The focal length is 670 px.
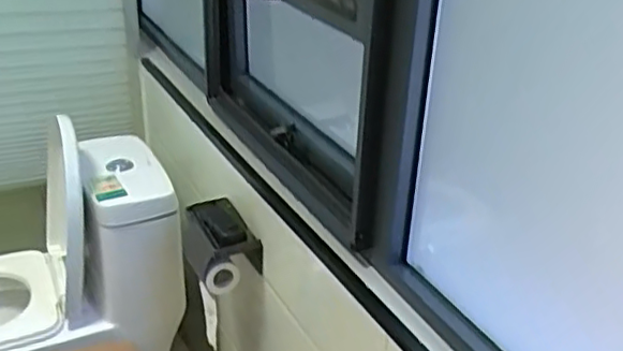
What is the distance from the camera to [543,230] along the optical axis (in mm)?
928

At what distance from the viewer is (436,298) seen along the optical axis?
0.920 metres

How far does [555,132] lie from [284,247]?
72.1cm

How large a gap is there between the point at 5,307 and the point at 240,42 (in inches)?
33.85

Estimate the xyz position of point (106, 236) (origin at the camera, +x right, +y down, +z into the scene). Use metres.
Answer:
(-0.429, 0.129, 1.435)

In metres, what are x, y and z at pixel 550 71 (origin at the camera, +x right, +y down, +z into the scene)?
(0.317, -0.138, 0.878)

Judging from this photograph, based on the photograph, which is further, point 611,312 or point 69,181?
point 69,181

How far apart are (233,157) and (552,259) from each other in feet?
2.356

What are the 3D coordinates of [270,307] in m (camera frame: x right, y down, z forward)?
(-0.095, 0.311, 1.586)

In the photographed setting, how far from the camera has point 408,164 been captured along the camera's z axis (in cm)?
90.7

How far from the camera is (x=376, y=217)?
991 millimetres

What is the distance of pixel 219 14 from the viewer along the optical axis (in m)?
1.367

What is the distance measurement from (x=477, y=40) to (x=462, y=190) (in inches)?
8.07

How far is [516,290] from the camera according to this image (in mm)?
936

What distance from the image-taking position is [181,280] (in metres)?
1.599

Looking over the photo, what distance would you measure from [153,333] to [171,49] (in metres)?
0.745

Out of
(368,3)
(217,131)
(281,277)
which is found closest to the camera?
(368,3)

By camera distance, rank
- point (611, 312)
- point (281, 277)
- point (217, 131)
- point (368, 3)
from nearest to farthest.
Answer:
1. point (368, 3)
2. point (611, 312)
3. point (217, 131)
4. point (281, 277)

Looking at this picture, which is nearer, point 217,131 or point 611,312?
point 611,312

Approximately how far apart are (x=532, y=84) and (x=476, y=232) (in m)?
0.215

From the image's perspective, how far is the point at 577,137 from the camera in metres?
0.908

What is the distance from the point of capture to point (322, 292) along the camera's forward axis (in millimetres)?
1577

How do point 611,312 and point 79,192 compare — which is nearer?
point 611,312
